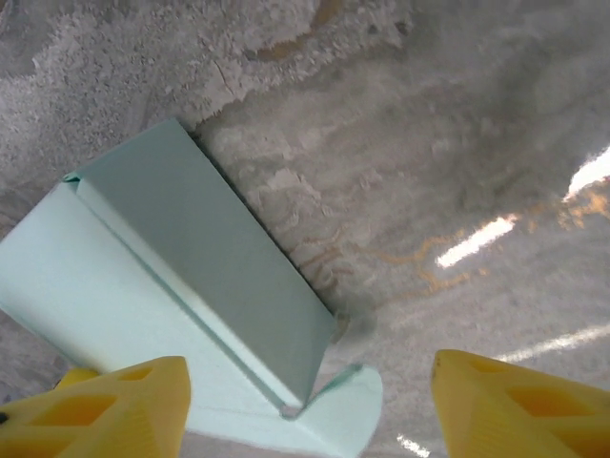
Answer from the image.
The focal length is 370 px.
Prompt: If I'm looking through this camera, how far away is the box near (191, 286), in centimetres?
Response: 10.9 cm

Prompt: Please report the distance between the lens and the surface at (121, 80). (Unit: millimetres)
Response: 125 mm

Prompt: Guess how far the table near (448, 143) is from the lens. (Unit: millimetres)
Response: 96 mm

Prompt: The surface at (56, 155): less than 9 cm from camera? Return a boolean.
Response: false

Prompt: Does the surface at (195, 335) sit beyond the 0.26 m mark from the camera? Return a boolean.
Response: false

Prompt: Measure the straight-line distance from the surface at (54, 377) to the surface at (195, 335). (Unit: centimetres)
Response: 43.3 cm

